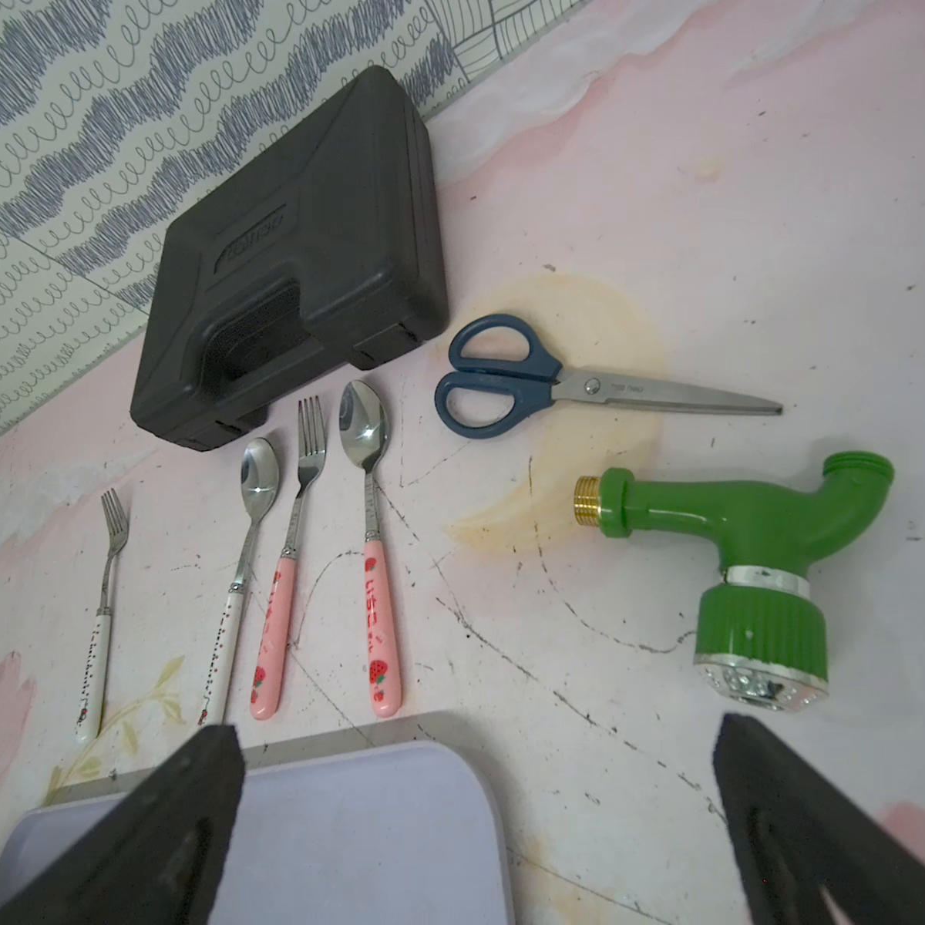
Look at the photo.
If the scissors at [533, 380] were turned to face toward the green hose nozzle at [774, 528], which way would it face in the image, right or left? right
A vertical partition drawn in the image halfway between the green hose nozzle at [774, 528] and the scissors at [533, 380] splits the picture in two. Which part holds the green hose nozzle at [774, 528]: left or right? right
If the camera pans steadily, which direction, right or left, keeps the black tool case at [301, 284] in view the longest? left
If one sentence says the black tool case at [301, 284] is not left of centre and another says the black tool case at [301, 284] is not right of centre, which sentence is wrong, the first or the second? the first
